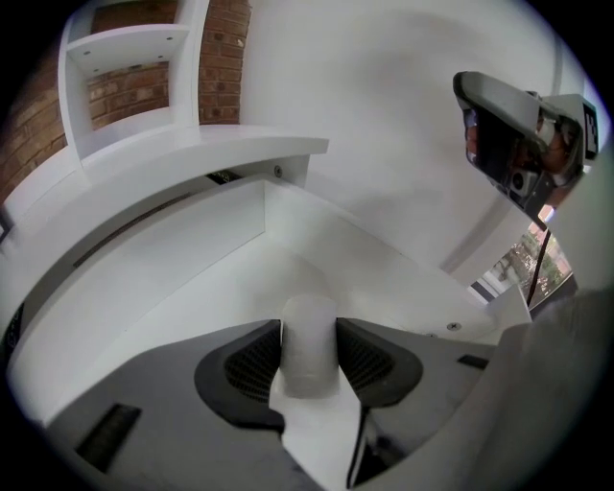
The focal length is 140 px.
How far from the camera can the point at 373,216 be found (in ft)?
1.598

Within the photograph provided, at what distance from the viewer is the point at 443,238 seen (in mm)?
370

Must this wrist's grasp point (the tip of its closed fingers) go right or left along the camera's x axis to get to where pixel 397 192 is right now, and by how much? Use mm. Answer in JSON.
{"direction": "right", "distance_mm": 269}

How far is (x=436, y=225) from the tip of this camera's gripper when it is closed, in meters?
0.487

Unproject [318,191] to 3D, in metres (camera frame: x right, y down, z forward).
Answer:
(0.041, -0.219, 0.559)

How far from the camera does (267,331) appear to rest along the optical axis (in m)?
0.077

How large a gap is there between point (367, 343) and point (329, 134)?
0.547 m

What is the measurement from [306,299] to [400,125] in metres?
0.483

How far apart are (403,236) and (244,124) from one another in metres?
0.870

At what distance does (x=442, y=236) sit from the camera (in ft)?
1.213

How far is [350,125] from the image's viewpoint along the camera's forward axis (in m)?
0.359

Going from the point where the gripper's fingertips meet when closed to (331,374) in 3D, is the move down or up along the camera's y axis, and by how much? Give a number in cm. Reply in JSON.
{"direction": "down", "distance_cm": 3.0}

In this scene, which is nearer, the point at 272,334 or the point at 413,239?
the point at 272,334

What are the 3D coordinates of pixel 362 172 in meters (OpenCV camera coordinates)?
(0.174, -0.240, 0.427)

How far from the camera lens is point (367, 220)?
50.7 cm

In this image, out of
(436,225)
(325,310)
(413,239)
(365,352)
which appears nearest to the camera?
(365,352)

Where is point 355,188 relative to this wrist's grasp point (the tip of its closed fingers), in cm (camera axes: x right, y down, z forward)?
(15.4, -25.3, 36.1)

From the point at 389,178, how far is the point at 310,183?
299 mm

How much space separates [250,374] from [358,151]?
1.738 feet

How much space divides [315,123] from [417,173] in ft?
1.207

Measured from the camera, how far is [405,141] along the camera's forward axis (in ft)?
1.000

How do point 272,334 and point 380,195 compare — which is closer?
point 272,334

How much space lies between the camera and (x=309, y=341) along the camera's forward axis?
0.085 meters

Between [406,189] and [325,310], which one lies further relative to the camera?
[406,189]

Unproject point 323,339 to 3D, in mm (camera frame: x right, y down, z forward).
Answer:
(10, 64, 88)

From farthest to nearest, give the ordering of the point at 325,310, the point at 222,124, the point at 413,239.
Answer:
the point at 222,124, the point at 413,239, the point at 325,310

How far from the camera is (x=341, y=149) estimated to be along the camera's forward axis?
42.0 cm
